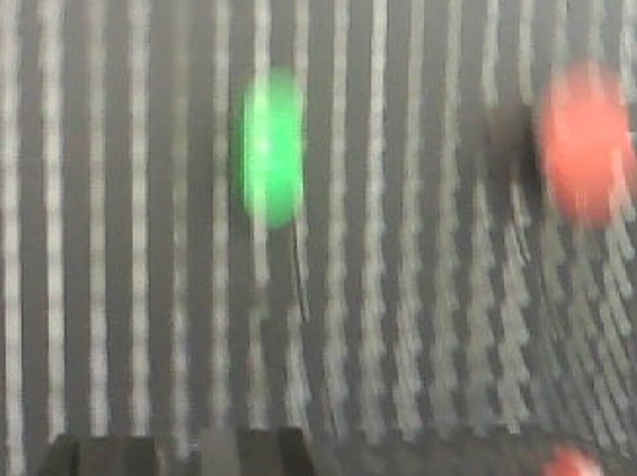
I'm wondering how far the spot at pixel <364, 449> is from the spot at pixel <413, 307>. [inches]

About 2.4 inches.

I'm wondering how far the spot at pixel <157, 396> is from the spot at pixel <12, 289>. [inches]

About 2.7 inches.

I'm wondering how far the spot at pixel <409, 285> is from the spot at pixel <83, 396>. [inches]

About 5.4 inches.

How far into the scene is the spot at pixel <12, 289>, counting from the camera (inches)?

Maybe 13.4 inches.

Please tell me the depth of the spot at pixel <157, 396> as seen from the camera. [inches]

Roughly 14.3 inches from the viewpoint.

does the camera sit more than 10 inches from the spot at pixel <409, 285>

Yep

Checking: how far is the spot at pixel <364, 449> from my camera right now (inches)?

Close to 15.5 inches.

